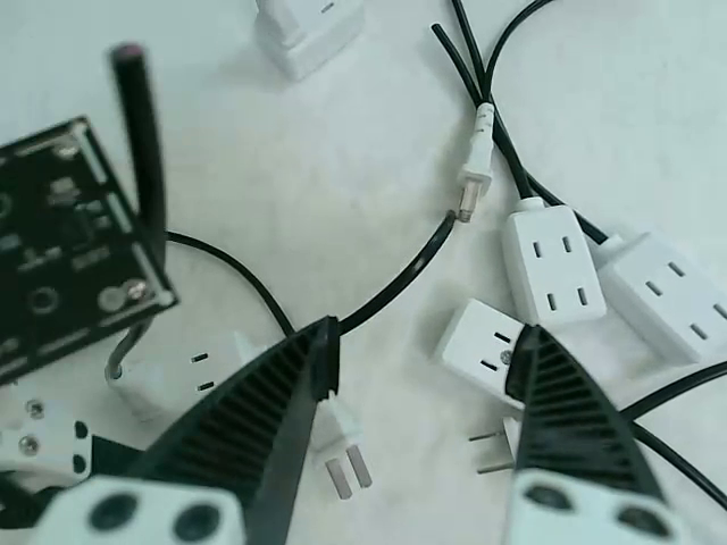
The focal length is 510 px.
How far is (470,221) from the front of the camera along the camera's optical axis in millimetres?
227

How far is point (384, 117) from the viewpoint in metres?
0.242

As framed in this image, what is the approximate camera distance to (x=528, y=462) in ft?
0.271

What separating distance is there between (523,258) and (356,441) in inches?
3.93

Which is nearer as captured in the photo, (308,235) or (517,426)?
(517,426)

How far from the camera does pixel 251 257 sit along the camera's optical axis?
0.231 metres

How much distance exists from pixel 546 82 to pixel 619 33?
4.4 centimetres

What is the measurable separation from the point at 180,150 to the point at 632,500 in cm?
23.5

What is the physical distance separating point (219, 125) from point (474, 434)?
0.183 meters

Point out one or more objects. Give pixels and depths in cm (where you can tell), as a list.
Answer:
- white plug [340,443]: 20.9 cm
- slim plug [476,170]: 21.0 cm
- circuit board [69,250]

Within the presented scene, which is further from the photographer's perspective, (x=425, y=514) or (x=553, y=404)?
(x=425, y=514)

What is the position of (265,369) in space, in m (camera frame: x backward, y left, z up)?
(-0.110, 0.024, -0.021)

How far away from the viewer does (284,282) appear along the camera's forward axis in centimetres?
22.7

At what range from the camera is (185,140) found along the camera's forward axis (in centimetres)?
24.7

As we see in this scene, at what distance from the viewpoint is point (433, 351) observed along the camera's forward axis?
0.707 ft

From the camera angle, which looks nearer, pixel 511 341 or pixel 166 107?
pixel 511 341

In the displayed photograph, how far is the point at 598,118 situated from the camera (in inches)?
9.25

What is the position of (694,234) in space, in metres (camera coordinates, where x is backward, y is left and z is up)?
(-0.220, -0.136, 0.016)
